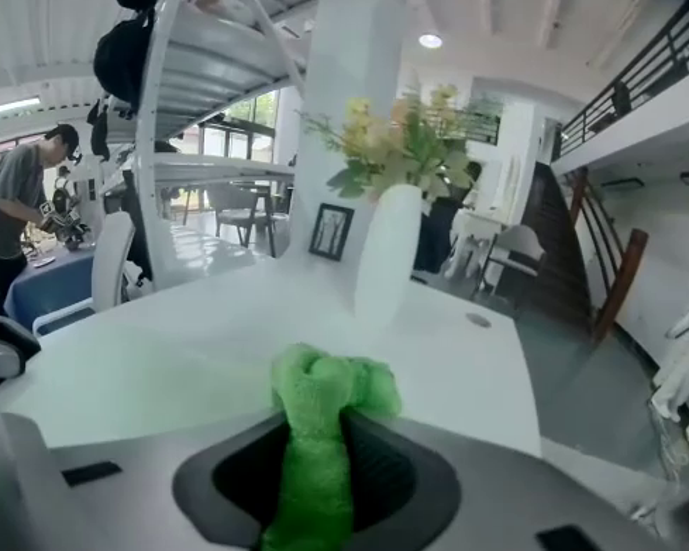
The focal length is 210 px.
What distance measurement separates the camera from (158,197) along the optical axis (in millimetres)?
364

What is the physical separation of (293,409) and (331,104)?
28.44 inches

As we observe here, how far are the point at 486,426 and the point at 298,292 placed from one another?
1.160ft

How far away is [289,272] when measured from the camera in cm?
48.6

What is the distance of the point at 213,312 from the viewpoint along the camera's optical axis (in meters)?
0.285

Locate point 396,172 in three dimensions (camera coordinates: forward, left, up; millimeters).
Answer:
(238, -62, 121)

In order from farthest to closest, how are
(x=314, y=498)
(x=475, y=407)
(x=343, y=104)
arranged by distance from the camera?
(x=343, y=104)
(x=475, y=407)
(x=314, y=498)

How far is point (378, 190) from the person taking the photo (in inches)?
10.51

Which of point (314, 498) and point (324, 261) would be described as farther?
point (324, 261)

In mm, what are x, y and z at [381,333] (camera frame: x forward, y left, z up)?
(306, -56, -85)

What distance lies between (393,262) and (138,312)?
1.295 ft

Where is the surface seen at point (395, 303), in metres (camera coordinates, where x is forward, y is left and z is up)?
(0.295, -0.072, -0.039)

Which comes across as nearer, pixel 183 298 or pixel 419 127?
pixel 419 127

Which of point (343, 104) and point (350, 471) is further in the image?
point (343, 104)

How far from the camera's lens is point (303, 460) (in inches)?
2.76

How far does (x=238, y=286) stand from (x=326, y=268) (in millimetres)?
236

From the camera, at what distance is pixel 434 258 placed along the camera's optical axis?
40.83 inches

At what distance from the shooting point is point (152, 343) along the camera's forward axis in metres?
0.196

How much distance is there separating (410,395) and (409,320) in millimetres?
171

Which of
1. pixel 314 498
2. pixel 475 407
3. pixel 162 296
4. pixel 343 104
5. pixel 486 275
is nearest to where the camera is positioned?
pixel 314 498

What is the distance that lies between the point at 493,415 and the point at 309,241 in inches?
25.14

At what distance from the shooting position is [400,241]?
26.3 cm

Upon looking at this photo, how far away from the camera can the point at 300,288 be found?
16.39 inches
